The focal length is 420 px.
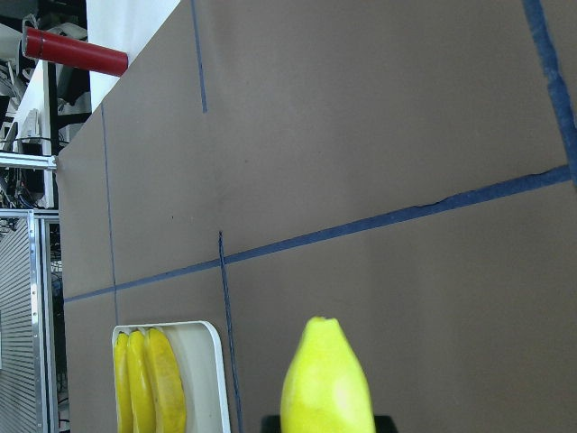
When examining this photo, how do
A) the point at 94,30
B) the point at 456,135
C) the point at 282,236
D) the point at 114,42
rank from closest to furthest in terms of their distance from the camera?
the point at 456,135
the point at 282,236
the point at 114,42
the point at 94,30

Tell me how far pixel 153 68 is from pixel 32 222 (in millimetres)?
1225

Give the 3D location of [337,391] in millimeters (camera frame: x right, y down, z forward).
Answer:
(15, 56, 132)

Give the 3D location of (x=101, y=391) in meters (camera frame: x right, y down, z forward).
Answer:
(-0.398, 0.374, 0.879)

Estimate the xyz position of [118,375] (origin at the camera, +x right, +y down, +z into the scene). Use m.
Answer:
(-0.293, 0.275, 0.714)

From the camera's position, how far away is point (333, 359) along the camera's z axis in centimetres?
13.8

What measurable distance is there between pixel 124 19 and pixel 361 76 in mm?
915

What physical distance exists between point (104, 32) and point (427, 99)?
114.2 centimetres

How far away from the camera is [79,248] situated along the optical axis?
39.60 inches

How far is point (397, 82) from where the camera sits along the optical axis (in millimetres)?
343

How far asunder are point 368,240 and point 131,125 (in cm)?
57.3

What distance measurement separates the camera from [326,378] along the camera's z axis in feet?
0.441

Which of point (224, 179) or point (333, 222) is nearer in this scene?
point (333, 222)

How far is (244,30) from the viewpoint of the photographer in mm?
503

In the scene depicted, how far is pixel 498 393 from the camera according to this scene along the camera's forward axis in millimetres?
282

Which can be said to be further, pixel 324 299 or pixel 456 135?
pixel 324 299

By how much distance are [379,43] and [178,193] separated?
0.382m

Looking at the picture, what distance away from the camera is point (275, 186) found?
459 millimetres

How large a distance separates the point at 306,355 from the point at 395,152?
240 mm

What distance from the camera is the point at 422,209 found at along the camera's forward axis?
1.065 ft

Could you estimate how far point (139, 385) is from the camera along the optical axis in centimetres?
64.8

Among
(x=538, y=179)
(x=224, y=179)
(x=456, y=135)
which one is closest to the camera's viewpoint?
(x=538, y=179)

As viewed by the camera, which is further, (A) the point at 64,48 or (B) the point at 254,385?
(A) the point at 64,48
